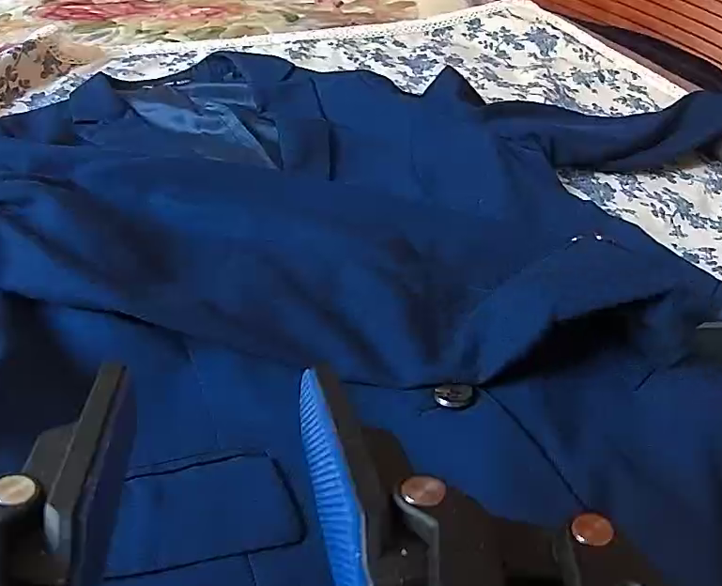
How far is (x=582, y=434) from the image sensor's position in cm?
24.8

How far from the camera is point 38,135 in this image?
421 mm

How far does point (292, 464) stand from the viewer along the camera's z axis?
22.1cm

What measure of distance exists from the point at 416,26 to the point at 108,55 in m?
0.454

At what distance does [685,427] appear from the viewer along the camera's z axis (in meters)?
0.254

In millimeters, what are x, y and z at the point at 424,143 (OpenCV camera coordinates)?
(58, -126, 484)

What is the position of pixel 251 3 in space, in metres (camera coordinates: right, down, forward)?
(-0.176, -0.509, 0.911)

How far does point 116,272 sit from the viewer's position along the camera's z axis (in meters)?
0.285

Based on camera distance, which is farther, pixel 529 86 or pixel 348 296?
pixel 529 86

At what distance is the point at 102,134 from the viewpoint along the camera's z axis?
0.447m

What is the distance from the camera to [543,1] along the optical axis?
3.583ft

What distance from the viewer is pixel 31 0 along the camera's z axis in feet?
2.864

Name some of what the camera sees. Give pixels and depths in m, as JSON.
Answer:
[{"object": "navy blue blazer", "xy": [322, 266], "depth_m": 0.329}]

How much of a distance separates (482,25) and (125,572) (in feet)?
2.825

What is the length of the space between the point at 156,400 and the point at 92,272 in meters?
0.085

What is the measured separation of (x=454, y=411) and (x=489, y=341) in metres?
0.048

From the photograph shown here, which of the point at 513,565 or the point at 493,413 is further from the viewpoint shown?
the point at 493,413

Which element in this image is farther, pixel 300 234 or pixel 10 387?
pixel 300 234
